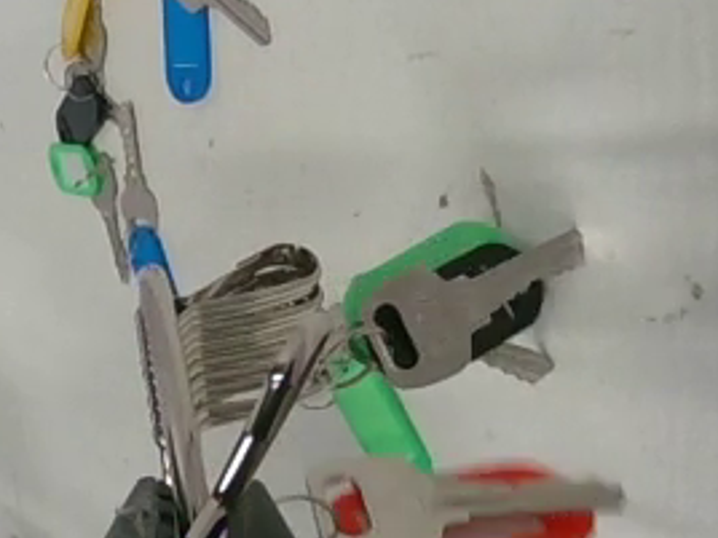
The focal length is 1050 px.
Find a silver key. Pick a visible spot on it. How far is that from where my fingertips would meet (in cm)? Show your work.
Where the fingertips would meet: pixel (205, 497), depth: about 14.9 cm
Silver key: pixel (440, 311), depth: about 22.4 cm
Ahead = object depth - fingertip depth = 22.4 - 14.9 = 7.5 cm
Right of the fingertips: about 5.0 cm
Down from the fingertips: about -3.1 cm
Distance = sqrt(ahead^2 + right^2 + down^2) = sqrt(7.5^2 + 5.0^2 + (-3.1)^2) = 9.5 cm
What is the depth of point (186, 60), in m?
0.345
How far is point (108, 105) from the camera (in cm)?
40.7
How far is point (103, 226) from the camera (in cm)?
44.0
